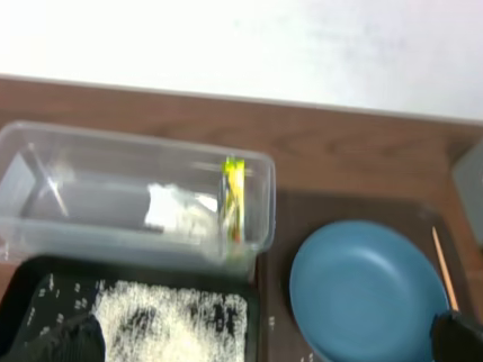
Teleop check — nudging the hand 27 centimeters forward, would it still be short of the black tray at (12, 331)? No
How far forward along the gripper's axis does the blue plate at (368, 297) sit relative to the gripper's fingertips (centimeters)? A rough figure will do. 31 centimeters
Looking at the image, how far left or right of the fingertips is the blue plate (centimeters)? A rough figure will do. 14 centimeters right
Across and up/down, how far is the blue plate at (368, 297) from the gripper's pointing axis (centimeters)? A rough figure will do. 14 centimeters right, 25 centimeters down
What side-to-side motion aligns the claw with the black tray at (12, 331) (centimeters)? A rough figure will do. 27 centimeters left
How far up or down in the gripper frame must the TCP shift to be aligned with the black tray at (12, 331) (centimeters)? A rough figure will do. 22 centimeters down
